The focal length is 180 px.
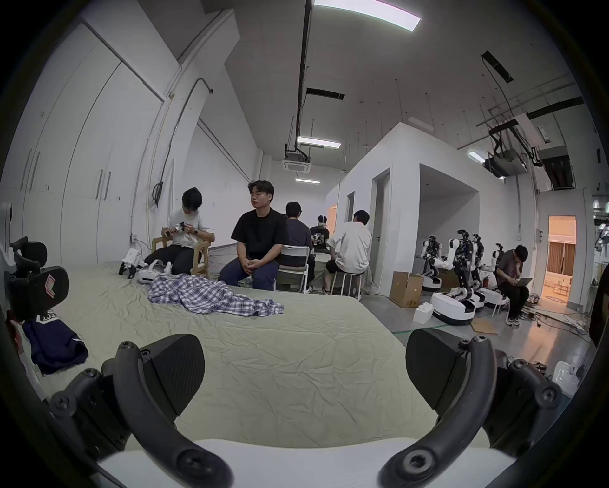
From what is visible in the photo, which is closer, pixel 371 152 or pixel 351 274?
pixel 351 274

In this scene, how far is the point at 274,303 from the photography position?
0.893 m

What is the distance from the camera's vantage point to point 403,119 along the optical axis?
4.707m

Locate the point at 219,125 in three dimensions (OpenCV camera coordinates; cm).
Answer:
(-249.3, -347.3, 414.6)

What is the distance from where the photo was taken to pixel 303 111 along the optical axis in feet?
17.950

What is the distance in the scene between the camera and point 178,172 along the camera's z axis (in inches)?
85.00

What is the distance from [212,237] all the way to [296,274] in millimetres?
1037

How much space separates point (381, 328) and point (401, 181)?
2.661 metres

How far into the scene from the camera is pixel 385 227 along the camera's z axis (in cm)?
327.7

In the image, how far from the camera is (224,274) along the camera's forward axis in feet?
4.384

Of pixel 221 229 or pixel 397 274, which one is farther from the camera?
pixel 221 229

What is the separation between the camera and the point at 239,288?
3.525 feet

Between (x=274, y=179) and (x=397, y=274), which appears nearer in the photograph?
(x=397, y=274)

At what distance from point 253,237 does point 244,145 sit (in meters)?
6.918

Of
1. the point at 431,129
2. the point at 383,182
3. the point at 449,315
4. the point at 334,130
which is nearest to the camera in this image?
the point at 449,315

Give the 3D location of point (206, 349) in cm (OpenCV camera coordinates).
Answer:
(-30.7, 32.8, 44.5)

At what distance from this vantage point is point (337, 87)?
13.036ft

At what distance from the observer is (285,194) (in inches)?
357.89

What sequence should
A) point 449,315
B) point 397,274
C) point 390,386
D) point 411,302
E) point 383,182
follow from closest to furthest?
point 390,386 < point 449,315 < point 411,302 < point 397,274 < point 383,182

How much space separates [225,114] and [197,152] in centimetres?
195.2

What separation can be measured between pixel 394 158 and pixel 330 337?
3.239 metres

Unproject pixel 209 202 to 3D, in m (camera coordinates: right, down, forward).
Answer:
(-2.799, -1.245, 4.747)

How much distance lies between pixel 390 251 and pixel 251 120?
7122 mm
